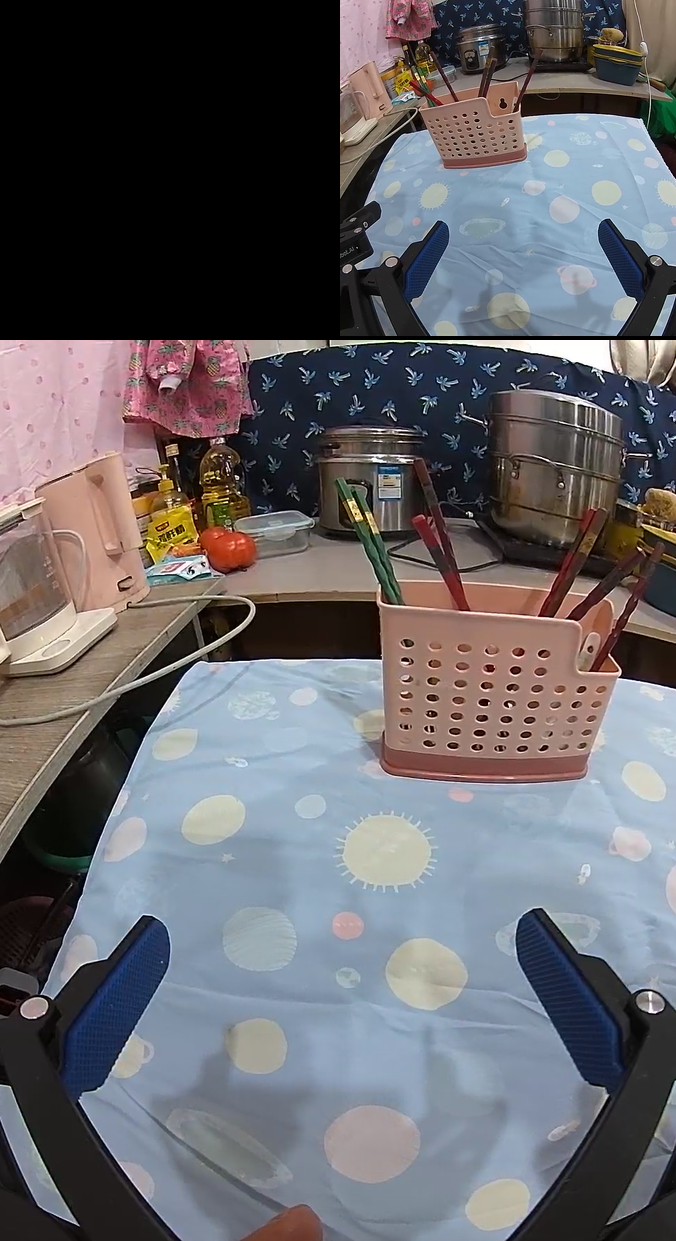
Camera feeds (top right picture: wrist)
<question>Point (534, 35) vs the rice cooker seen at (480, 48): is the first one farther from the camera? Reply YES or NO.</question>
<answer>NO.</answer>
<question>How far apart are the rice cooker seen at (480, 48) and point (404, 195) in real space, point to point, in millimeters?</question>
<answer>748 millimeters.</answer>
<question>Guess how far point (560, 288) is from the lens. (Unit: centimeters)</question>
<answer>18.5 centimeters.</answer>
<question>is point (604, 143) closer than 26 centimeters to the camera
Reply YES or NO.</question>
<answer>NO.</answer>
